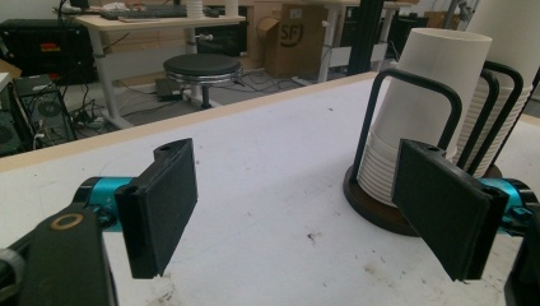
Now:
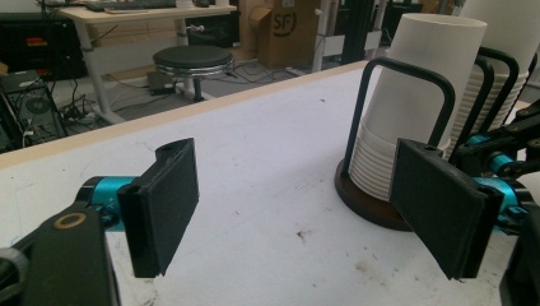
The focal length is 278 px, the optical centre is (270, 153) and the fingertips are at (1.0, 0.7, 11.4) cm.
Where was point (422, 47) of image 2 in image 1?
[430, 60]
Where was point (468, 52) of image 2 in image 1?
[473, 66]
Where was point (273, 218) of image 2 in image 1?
[284, 220]
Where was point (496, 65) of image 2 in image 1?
[501, 78]
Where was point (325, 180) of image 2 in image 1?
[334, 185]
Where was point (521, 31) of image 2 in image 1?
[525, 46]
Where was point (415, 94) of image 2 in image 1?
[423, 105]
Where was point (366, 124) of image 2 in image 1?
[375, 132]
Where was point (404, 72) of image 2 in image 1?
[412, 82]
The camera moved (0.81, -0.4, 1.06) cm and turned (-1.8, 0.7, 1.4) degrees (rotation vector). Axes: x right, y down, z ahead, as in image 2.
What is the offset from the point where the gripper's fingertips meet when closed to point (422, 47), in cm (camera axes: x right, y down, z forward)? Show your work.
Match in image 1: (430, 60)
Lens distortion: small
With the camera's turn undone = (430, 60) rotated by (1.8, -0.7, -1.4) degrees = (425, 47)
Shift in x = 425 - 422 = 3 px, too small to triangulate
Depth ≈ 18.5 cm
Right of the camera = (x - centre x) × depth / focal length = (422 - 270) × 18.5 / 278 = 10.1 cm
Down from the camera = (y - centre y) × depth / focal length = (47 - 153) × 18.5 / 278 = -7.1 cm
Offset = (right, down, depth) - fingertips = (10.1, -7.1, 18.5) - (1.0, 0.7, 11.4) = (9.1, -7.8, 7.1) cm
Between the fingers? no
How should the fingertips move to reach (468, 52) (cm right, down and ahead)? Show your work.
Match in image 1: (473, 66)
Lens distortion: small
With the camera's turn undone = (473, 66) rotated by (1.8, -0.7, -1.4) degrees = (468, 52)
Shift in x = 468 - 468 = 0 px, too small to triangulate
Depth ≈ 18.4 cm
Right of the camera ≈ 13.3 cm
Down from the camera ≈ -6.7 cm
Offset = (right, down, depth) - fingertips = (13.3, -6.7, 18.4) - (1.0, 0.7, 11.4) = (12.3, -7.4, 7.0) cm
Between the fingers? no
